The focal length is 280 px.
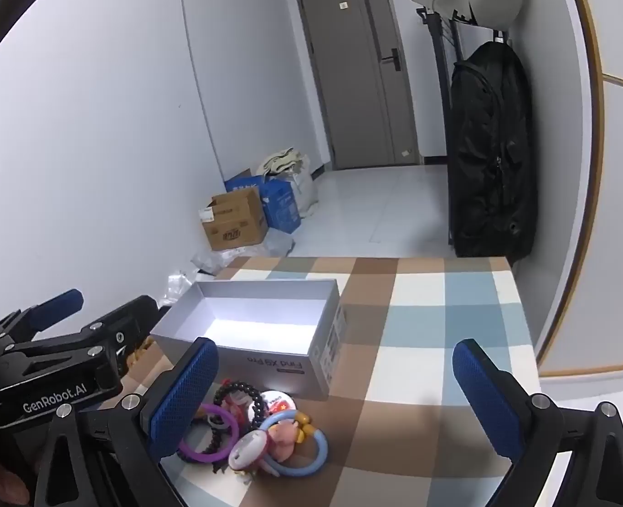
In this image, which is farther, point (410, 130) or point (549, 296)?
point (410, 130)

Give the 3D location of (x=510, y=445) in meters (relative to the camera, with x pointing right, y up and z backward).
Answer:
(0.051, -0.050, -0.046)

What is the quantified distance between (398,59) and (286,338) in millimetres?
2427

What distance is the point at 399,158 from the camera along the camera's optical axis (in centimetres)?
233.4

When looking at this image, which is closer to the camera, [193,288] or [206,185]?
[193,288]

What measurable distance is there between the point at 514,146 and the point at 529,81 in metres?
0.14

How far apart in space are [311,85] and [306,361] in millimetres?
2598

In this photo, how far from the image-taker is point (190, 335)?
305 mm

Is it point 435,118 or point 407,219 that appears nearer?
point 407,219

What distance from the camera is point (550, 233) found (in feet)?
1.09

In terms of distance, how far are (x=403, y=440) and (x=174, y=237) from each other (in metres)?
1.22

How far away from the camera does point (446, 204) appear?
4.846 ft

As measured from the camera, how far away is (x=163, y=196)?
108.8 centimetres

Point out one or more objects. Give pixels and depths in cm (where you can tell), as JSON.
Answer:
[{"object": "purple ring", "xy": [206, 441]}, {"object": "open grey box", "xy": [256, 325], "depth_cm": 32.3}, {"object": "round white badge", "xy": [249, 446], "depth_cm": 17.0}, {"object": "black bead bracelet", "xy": [238, 398]}]

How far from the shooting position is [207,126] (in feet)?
4.22

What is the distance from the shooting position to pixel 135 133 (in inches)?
35.93

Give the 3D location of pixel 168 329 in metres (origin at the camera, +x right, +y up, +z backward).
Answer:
(-0.159, -0.082, -0.273)

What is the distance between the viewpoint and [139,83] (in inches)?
34.24
